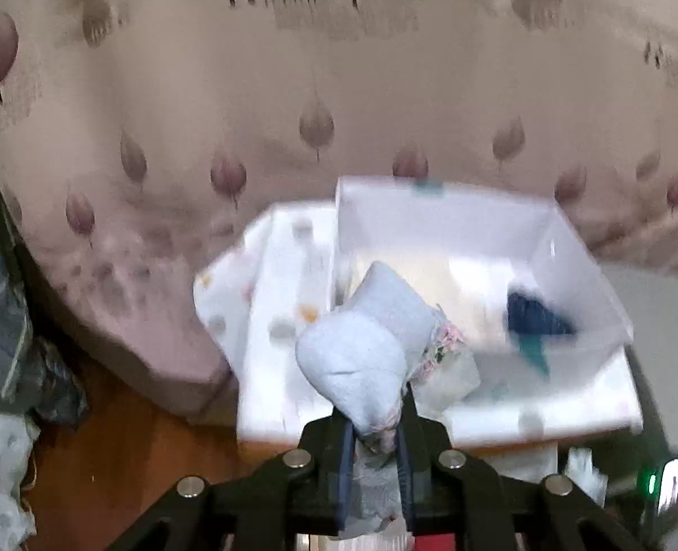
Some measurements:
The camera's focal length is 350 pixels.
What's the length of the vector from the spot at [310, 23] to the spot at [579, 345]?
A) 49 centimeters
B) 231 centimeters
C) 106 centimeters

A)

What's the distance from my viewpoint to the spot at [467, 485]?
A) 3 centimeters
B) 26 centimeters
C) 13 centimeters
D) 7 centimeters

D)

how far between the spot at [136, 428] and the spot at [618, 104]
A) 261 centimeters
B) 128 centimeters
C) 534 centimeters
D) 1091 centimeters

B)

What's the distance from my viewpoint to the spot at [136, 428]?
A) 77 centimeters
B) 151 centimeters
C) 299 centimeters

A)

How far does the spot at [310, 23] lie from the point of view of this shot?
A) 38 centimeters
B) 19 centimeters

A)

